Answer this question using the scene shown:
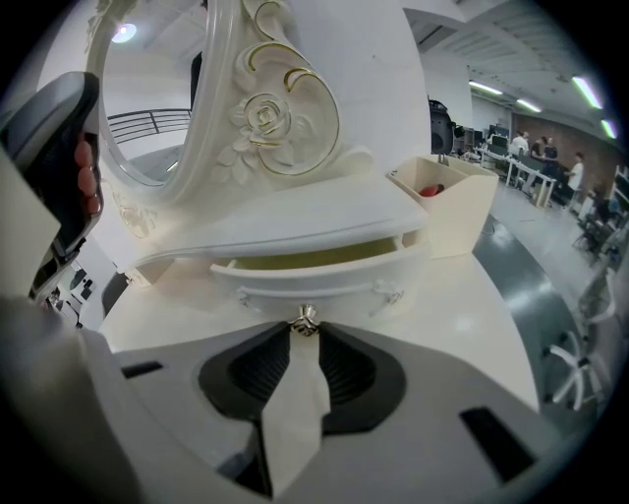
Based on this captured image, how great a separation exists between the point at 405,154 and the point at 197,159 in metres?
0.320

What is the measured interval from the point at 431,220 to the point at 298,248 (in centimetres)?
14.4

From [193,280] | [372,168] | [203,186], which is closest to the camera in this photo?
[372,168]

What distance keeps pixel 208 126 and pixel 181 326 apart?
0.304 meters

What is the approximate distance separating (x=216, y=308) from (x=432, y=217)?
30.4 cm

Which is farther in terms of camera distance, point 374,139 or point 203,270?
point 203,270

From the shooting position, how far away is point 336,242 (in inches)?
3.84

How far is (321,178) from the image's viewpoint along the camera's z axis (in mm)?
192

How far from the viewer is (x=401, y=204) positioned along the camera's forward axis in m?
0.102

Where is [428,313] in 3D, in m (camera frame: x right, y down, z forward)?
(0.125, 0.068, 0.129)

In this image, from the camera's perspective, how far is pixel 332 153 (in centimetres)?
16.8

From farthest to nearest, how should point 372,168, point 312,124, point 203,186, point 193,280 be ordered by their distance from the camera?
1. point 193,280
2. point 203,186
3. point 372,168
4. point 312,124

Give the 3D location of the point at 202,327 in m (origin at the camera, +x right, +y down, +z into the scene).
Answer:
(-0.157, 0.112, 0.173)

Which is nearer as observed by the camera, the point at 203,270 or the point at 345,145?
the point at 345,145

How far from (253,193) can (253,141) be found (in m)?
0.081

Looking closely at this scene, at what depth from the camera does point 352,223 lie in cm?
9.7

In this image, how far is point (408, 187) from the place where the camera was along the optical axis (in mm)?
146

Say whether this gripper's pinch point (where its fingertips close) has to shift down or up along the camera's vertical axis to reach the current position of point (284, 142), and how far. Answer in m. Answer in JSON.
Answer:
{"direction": "up", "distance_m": 0.188}

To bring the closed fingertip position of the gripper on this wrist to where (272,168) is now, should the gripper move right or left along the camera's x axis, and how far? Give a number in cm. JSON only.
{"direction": "left", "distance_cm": 4.7}

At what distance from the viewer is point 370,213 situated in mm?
102

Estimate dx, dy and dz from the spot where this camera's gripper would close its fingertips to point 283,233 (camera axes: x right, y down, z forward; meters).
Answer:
(-0.014, -0.065, 0.003)

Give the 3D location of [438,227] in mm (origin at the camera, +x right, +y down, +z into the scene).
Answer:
(143, -25, 136)

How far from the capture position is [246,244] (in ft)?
0.376

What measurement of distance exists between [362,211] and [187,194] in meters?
0.307

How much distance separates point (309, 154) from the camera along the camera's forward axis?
17.3cm

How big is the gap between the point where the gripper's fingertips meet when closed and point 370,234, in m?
0.079
